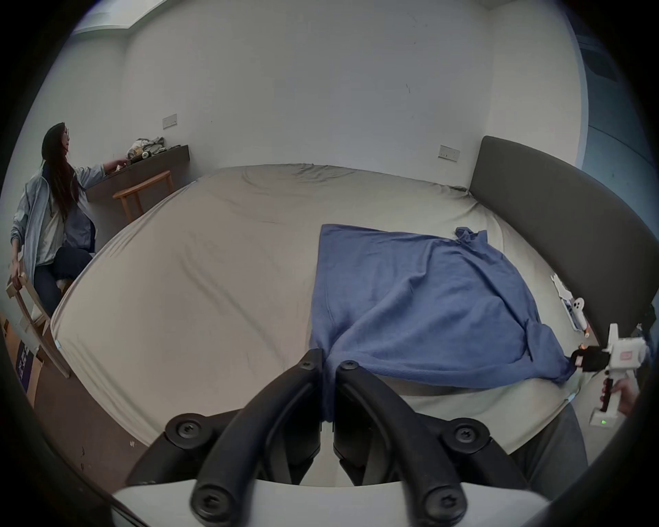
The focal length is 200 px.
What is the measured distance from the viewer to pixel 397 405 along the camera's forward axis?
0.187 ft

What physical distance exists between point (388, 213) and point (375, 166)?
0.75 meters

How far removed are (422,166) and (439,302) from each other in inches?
48.95

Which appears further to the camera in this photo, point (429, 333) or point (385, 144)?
point (385, 144)

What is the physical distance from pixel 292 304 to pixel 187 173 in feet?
5.50

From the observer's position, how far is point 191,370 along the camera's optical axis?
0.23 meters

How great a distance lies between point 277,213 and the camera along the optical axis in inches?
25.07

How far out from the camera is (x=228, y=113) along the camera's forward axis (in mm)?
984

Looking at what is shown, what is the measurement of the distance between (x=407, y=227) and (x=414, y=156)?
90.8 centimetres

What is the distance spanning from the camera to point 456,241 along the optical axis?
56.3 cm

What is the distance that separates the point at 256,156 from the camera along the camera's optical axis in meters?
1.21

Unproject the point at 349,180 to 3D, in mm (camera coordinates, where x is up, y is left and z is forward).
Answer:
(459, -110, 1006)

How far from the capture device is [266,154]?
120.6 centimetres

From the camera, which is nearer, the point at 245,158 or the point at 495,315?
the point at 495,315

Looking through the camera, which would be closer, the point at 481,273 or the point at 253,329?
the point at 253,329

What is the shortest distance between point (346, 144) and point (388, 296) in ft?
3.88

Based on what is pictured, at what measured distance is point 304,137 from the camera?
113.3 centimetres

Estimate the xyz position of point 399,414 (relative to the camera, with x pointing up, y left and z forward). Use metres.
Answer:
(-0.052, -0.024, 0.052)

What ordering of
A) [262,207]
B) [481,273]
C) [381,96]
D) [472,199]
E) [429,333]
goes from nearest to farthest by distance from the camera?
[429,333]
[481,273]
[262,207]
[381,96]
[472,199]

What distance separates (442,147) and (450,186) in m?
0.32

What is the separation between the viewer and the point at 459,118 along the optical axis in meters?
0.93

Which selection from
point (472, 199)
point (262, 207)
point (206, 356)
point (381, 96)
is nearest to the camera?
point (206, 356)

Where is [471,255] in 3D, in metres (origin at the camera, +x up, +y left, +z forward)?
(0.029, -0.443, 0.511)
